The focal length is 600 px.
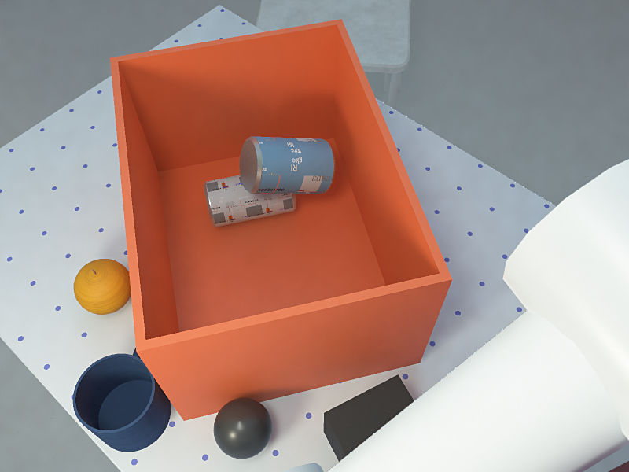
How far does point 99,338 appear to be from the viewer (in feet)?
2.547

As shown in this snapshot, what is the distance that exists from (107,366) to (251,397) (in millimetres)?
171

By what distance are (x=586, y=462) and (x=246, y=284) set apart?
60.0 centimetres

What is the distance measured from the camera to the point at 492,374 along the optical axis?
26.2 cm

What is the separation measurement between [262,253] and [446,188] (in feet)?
0.975

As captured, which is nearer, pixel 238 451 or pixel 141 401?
pixel 238 451

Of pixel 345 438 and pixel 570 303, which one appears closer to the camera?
pixel 570 303

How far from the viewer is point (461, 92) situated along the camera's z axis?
2190 millimetres

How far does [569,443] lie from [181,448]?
1.809 feet

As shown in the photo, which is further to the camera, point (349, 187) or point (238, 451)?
point (349, 187)

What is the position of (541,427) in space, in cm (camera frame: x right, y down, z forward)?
(9.3, 7.9, 24.5)

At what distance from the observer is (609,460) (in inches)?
58.52

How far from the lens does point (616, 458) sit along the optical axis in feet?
4.886

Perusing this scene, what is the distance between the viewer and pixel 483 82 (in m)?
2.218

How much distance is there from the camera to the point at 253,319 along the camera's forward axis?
54.9 cm

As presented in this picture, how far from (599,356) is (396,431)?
11.0cm

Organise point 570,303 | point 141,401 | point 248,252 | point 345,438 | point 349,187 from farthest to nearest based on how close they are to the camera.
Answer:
1. point 349,187
2. point 248,252
3. point 141,401
4. point 345,438
5. point 570,303

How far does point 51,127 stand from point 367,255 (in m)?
0.566

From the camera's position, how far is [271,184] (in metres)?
0.753

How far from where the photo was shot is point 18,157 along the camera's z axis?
37.18 inches

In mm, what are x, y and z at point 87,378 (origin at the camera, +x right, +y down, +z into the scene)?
(-256, 161, 672)

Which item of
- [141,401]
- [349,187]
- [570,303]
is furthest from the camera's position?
[349,187]

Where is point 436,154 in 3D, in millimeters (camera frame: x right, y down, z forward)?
(193, -128, 940)
